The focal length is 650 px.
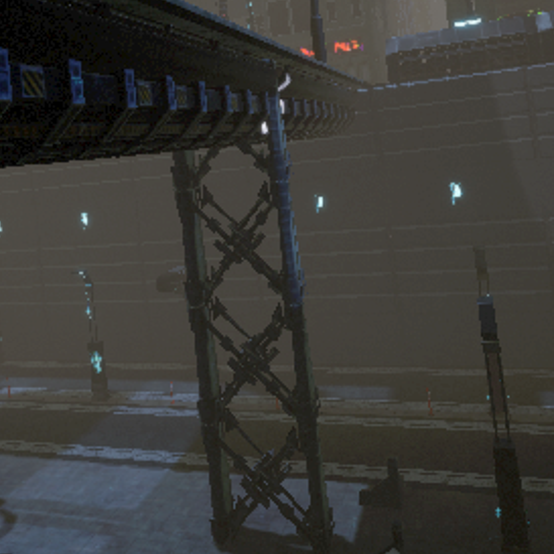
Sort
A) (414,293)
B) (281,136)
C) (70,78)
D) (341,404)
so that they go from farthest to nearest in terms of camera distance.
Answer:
(414,293)
(341,404)
(281,136)
(70,78)

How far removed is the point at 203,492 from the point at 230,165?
47.0ft

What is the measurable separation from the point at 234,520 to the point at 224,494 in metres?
0.63

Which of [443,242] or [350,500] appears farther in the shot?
[443,242]

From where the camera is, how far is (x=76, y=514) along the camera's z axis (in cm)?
2028

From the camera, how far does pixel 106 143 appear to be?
9247mm

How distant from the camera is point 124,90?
8.24 metres

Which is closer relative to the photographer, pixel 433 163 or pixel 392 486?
pixel 392 486

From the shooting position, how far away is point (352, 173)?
28.4 meters

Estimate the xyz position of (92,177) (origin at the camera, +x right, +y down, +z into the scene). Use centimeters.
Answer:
(-935, -509, 3181)

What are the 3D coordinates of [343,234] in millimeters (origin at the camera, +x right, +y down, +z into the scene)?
(2838, -2097, 29097)

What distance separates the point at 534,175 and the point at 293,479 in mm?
14984

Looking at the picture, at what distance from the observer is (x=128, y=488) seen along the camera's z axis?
21.6 meters

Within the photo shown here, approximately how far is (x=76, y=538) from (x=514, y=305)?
1832 centimetres

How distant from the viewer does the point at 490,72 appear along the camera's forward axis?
85.5ft

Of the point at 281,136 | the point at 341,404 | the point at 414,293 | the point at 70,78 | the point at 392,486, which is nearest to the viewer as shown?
the point at 70,78

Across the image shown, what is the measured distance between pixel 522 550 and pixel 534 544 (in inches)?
30.6

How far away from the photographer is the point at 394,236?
1124 inches

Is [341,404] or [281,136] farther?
[341,404]

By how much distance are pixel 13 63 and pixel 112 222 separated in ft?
87.6

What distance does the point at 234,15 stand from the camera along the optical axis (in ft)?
129

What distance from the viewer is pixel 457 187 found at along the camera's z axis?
90.1ft

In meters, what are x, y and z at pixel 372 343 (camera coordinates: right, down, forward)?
(3.98, 2.52, 30.11)
